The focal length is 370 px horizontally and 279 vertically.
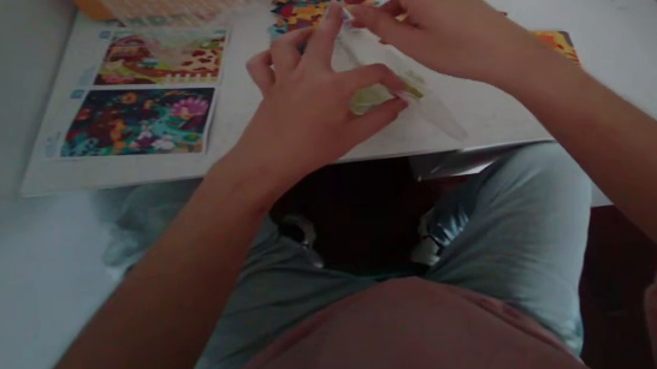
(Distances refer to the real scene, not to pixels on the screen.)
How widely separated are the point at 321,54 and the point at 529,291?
465mm

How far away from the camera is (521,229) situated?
517 mm

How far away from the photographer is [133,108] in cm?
48.5

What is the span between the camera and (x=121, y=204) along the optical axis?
0.59 m

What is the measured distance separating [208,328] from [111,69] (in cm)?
42.3

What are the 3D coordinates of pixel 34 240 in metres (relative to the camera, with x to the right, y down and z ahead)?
(-0.288, 0.061, 0.458)

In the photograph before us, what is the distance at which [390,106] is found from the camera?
0.946 feet

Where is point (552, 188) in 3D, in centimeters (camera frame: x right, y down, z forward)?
(30.6, 1.0, 50.0)

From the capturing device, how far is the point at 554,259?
0.50 m

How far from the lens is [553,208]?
49.7cm

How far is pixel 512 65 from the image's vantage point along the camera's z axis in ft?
0.65

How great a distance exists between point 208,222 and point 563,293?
1.539 feet

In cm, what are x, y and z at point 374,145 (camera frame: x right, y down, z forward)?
(5.9, -6.4, 47.5)

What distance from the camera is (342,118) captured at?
25.5 centimetres

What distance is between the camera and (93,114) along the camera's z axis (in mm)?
486
